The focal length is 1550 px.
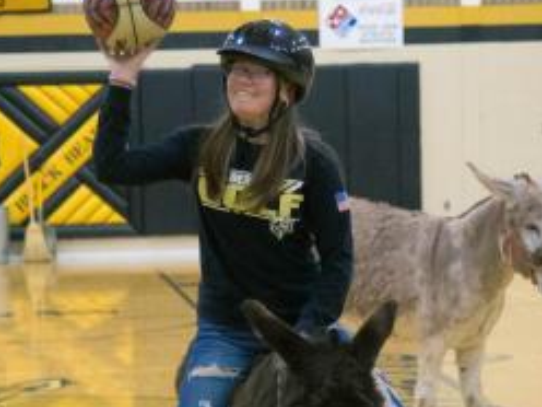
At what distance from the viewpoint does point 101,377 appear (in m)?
9.91

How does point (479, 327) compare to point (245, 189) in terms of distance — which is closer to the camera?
point (245, 189)

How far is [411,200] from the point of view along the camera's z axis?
17901mm

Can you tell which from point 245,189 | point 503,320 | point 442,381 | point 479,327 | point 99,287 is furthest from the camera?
point 99,287

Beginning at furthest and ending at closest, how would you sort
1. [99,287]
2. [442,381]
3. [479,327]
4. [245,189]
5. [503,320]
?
[99,287] > [503,320] > [442,381] > [479,327] > [245,189]

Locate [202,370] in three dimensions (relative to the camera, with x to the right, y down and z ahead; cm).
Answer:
(-18, 45, 415)

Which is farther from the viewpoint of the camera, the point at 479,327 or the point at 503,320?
the point at 503,320

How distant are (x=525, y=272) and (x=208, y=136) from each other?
119 inches

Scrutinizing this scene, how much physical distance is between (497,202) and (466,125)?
10.9m

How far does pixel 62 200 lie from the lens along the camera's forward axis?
17742 mm

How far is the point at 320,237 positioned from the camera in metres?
4.20

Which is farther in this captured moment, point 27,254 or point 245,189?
point 27,254

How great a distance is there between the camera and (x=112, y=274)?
16401 millimetres

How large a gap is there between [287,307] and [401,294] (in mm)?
3363

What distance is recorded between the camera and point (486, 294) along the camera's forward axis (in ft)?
23.7

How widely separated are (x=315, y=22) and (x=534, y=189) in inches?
434

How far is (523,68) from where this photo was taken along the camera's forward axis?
59.4 feet

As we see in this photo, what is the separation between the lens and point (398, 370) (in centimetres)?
1007

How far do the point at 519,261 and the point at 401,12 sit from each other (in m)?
11.3

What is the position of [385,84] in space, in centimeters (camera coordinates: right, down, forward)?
(131, -136, 1785)

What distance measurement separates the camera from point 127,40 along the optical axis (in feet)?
14.6

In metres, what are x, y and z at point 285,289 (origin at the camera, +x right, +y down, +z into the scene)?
(0.04, 0.23, 4.22)

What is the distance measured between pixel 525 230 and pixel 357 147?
10897 millimetres
